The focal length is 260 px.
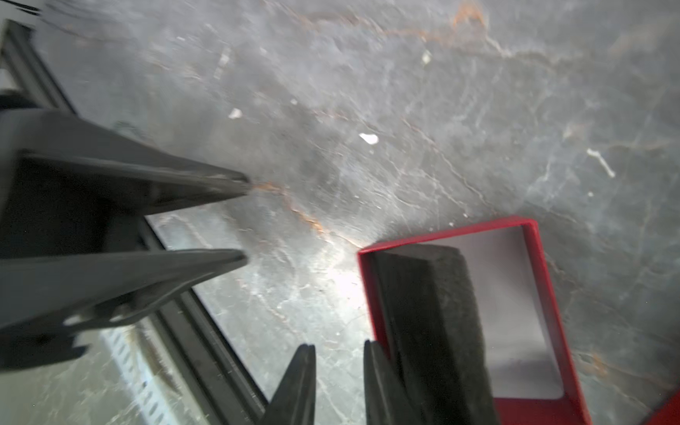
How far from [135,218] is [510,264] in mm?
208

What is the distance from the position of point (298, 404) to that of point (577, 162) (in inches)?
6.16

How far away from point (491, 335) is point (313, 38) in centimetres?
20.8

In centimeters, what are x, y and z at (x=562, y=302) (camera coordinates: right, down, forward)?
(11.1, 4.2, 13.1)

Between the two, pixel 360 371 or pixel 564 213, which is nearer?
pixel 564 213

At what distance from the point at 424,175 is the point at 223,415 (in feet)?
0.780

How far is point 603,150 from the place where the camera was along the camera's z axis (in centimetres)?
12.4

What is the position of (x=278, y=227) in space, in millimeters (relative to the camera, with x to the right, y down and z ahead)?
(-46, 10, 196)

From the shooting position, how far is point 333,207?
0.178 meters

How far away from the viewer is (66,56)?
314 millimetres

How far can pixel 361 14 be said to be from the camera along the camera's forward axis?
16.8 centimetres

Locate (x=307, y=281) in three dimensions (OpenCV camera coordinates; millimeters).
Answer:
(-24, 45, 187)

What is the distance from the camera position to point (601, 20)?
12.3cm

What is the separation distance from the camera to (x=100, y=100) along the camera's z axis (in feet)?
0.938

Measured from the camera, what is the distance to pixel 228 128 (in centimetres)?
21.4

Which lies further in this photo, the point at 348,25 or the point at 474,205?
the point at 348,25

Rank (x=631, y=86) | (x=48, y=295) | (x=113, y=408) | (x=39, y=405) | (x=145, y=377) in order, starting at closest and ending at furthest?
(x=48, y=295), (x=631, y=86), (x=145, y=377), (x=113, y=408), (x=39, y=405)

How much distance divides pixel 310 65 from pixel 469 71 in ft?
0.341

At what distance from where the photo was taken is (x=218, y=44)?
0.712 feet

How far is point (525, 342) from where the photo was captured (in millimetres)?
137

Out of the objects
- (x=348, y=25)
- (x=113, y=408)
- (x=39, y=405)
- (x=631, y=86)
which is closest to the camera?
(x=631, y=86)

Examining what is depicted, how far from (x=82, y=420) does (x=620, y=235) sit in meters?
0.502

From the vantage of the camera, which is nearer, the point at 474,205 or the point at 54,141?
the point at 54,141
